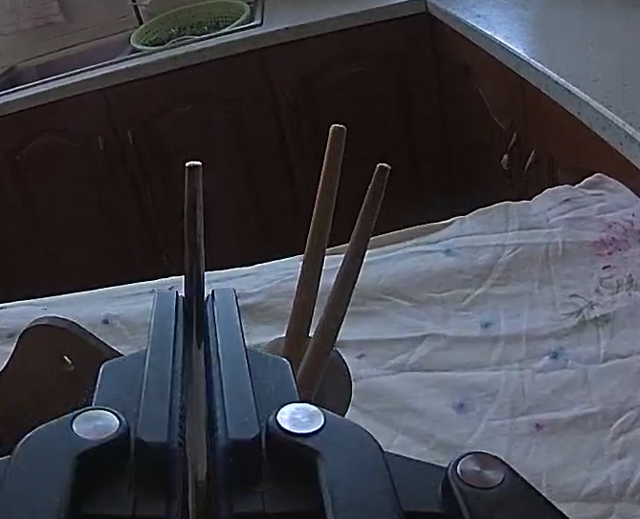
Ranking the point at 28,38 and the point at 565,110 by depth, the farther comes out as the point at 28,38.
In the real scene, the point at 28,38 and the point at 449,392 are separated by 1.74 metres, point to point.
The point at 175,36 appears at a camera distance of 1.25 metres.
